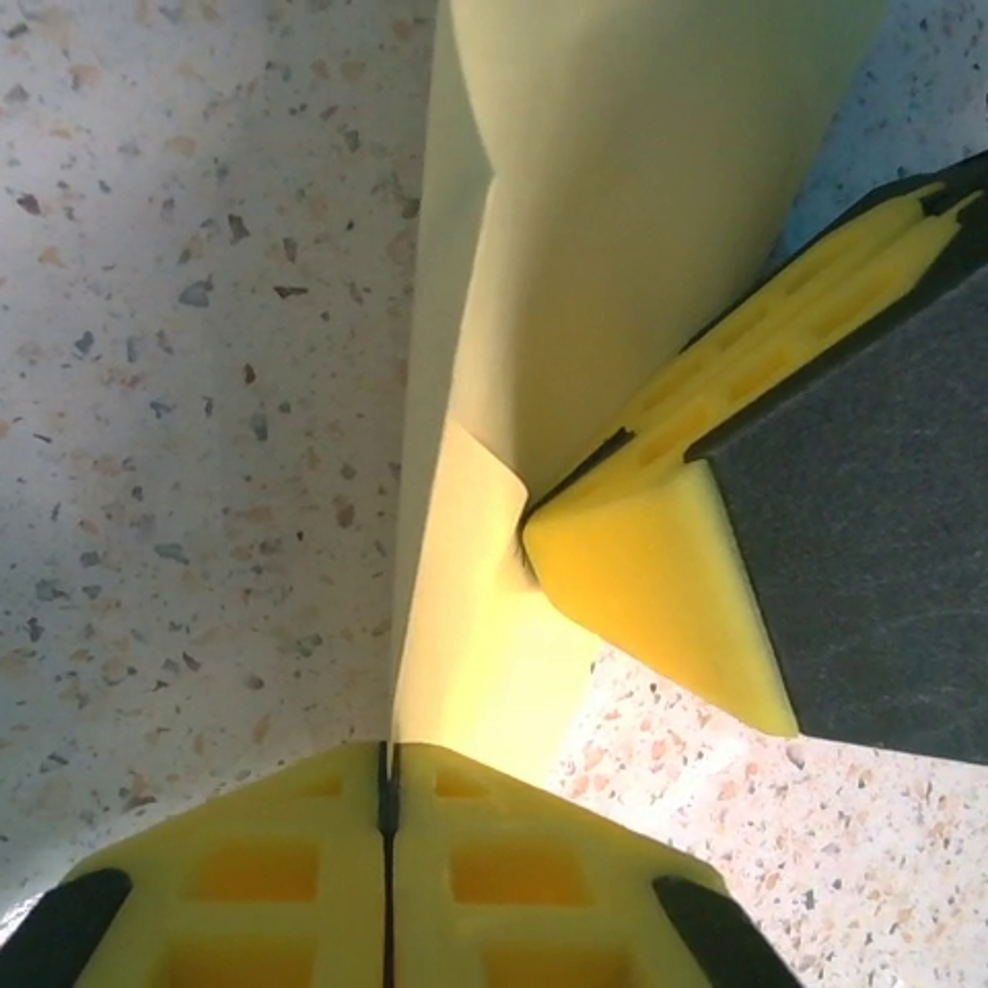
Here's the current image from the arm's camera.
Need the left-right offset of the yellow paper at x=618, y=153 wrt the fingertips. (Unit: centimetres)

right 3.4cm

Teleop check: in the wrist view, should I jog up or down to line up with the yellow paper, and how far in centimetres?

up 6.4cm

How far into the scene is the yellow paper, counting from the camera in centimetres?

12.1cm

